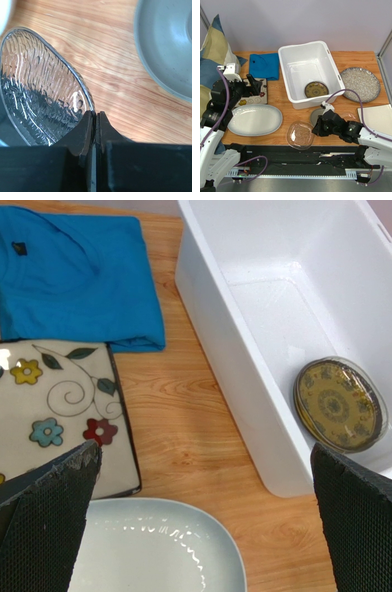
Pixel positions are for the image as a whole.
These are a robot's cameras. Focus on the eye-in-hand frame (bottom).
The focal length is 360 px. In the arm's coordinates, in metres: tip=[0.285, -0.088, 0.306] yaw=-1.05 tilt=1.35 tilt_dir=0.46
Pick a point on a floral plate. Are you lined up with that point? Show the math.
Floral plate: at (11, 409)
Where the gripper would land if it went straight down: (129, 535)
Error right in the image ≈ -0.149 m
Error up in the image ≈ 0.129 m
Image right, in the arm's axes = (cos(yaw), sin(yaw)) = (cos(-1.05), sin(-1.05)) = (0.498, -0.867)
Image up, in the arm's axes = (-sin(yaw), cos(yaw)) = (0.867, 0.498)
Move = error right · image right + error up · image up = -0.149 · (0.498, -0.867) + 0.129 · (0.867, 0.498) = (0.038, 0.193) m
New position = tip + move = (0.285, -0.088) + (0.038, 0.193) = (0.323, 0.105) m
Distance to move = √(0.038² + 0.193²) = 0.197 m
Lined up (within 0.02 m)? 0.197 ≥ 0.02, so no
